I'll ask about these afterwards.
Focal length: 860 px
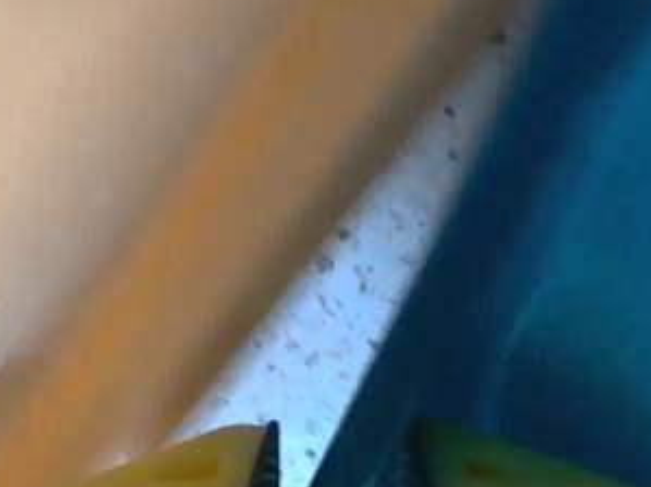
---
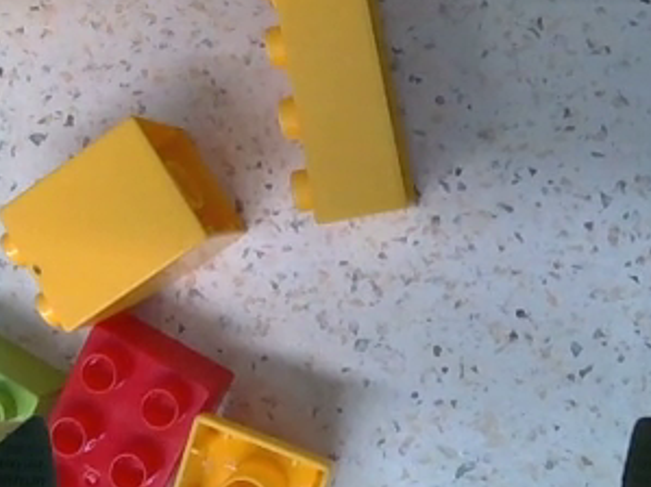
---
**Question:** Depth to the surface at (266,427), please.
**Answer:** Approximately 0.211 m.

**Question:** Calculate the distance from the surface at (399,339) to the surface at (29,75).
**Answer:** Approximately 0.117 m.

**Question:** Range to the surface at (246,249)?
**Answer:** Approximately 0.210 m.

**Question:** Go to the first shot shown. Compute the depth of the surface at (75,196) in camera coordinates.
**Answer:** Approximately 0.153 m.

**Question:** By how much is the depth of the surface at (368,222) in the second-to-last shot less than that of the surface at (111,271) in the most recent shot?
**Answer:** 0.042 m.

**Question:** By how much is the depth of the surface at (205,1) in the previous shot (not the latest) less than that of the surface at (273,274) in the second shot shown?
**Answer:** 0.075 m.

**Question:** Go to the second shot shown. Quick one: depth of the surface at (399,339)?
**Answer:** Approximately 0.205 m.

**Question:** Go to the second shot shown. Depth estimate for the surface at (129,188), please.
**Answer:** Approximately 0.182 m.

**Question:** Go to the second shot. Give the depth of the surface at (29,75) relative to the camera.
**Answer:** Approximately 0.219 m.

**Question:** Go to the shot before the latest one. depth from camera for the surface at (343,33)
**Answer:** Approximately 0.130 m.

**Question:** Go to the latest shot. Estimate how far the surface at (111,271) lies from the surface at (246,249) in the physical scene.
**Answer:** Approximately 0.038 m.

